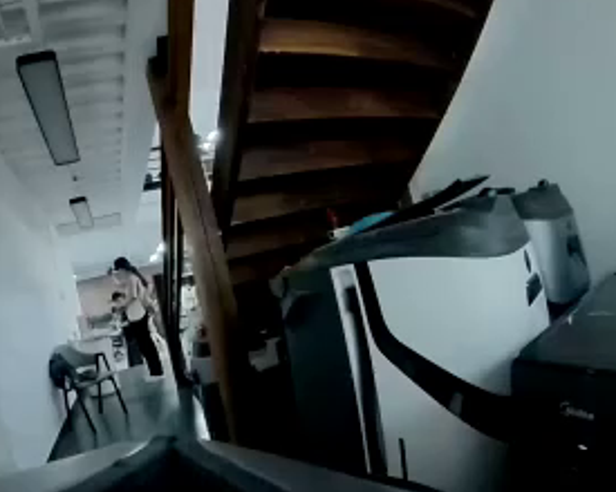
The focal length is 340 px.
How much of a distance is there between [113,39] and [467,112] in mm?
1953

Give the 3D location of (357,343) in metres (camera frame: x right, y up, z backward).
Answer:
(0.127, -0.235, -0.851)

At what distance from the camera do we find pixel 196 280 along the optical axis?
164.4 cm

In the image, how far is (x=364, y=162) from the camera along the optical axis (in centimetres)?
184.7

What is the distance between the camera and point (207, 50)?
4.667 ft

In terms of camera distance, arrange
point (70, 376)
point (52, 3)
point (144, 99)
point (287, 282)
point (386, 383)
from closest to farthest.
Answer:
point (386, 383) → point (287, 282) → point (52, 3) → point (144, 99) → point (70, 376)

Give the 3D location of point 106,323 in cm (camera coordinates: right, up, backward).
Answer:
(-220.8, -87.7, -325.4)

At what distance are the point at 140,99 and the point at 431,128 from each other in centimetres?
182.4

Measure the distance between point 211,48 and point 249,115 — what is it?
471mm

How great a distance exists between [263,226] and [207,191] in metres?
0.43

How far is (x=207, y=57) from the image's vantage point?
4.776 feet

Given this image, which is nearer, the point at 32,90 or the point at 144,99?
the point at 32,90

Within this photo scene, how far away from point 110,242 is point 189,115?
2.45m

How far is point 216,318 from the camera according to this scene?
1.59 metres

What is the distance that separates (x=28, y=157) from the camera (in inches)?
84.19

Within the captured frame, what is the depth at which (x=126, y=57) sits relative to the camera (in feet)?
5.25

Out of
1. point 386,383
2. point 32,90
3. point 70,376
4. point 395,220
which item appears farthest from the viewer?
point 70,376

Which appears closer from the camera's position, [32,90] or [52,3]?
[52,3]

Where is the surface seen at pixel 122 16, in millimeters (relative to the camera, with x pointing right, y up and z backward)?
(-883, 1286, -1460)

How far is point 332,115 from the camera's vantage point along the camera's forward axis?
1.50 metres

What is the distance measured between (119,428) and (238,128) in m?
2.85

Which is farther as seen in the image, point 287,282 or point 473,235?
point 287,282

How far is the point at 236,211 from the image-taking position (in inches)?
65.46
